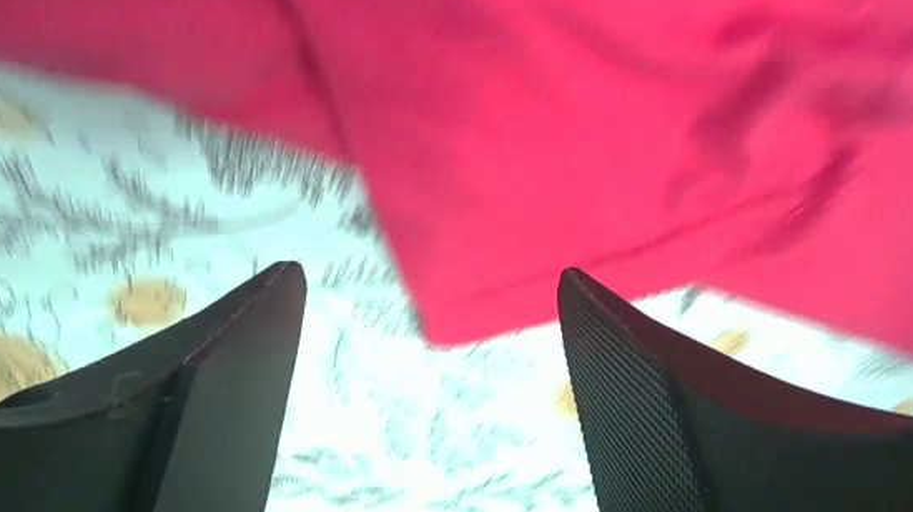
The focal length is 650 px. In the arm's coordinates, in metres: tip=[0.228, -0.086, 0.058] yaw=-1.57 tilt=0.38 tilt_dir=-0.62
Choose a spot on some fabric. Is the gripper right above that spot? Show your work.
Fabric: at (679, 15)
Where the gripper would land: (392, 185)
Error right in the image ≈ 0.074 m
Error up in the image ≈ 0.046 m
Image right, in the arm's axes = (cos(yaw), sin(yaw)) = (cos(-1.57), sin(-1.57)) = (0.001, -1.000)
Image up, in the arm's axes = (-sin(yaw), cos(yaw)) = (1.000, 0.001)
Move = error right × image right + error up × image up = 0.074 × (0.001, -1.000) + 0.046 × (1.000, 0.001) = (0.046, -0.074) m
New position = tip + move = (0.228, -0.086) + (0.046, -0.074) = (0.274, -0.160) m
Distance to move = √(0.046² + (-0.074)²) = 0.087 m
Lined up (within 0.02 m)? 0.087 ≥ 0.02, so no
